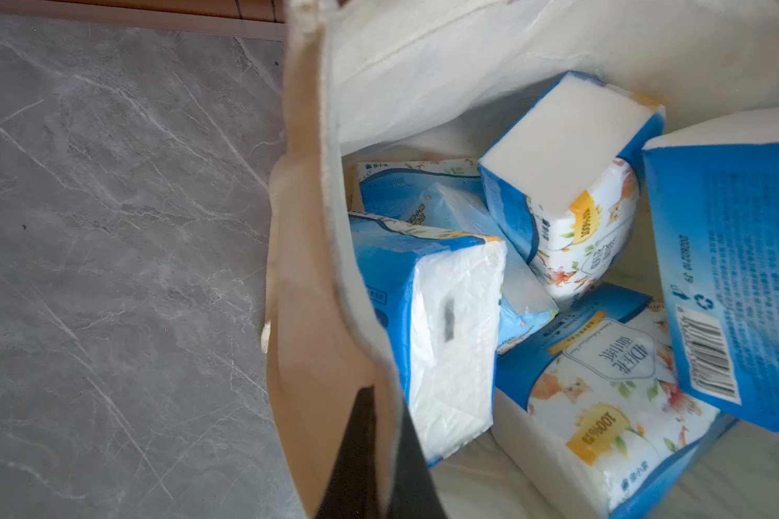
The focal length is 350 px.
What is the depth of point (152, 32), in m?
0.36
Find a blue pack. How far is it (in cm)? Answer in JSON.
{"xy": [773, 184], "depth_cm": 13.9}
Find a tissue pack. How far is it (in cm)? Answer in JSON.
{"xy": [432, 273], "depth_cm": 14.3}
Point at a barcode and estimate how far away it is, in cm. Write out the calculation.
Position in the image: (707, 351)
Edge pixels: (699, 312), (716, 397)
Size in pixels = sqrt((716 - 699)^2 + (397 - 312)^2) = 87 px
Physical size: about 4.5 cm
Depth = focal length * physical size / size in pixels = 350 * 4.5 / 87 = 18.1 cm
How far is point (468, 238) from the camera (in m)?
0.16
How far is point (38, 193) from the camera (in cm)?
31.3
